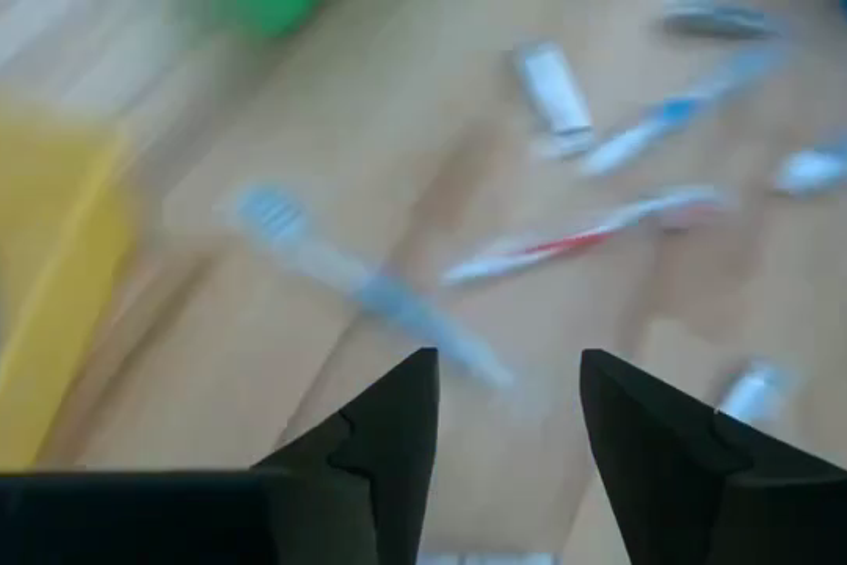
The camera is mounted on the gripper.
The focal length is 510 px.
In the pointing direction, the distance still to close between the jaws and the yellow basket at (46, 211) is 14.3 centimeters.
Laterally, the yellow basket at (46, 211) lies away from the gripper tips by 21.4 centimeters left.
